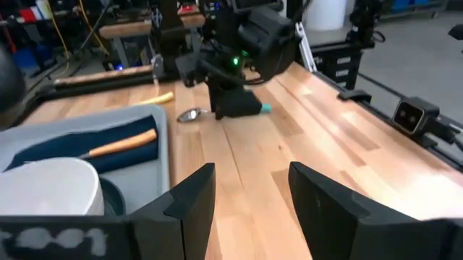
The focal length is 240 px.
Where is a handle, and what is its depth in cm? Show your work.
Pixel: (139, 140)
Edge pixels: (89, 156), (155, 134)
Size in pixels = sqrt((155 - 89)^2 + (156 - 134)^2) = 70 px
Actual size: about 11.1 cm
Distance from the camera = focal length * actual size / size in pixels = 240 * 11.1 / 70 = 38.1 cm
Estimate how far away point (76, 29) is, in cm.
358.7
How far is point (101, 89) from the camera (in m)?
0.654
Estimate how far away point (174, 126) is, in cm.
46.2
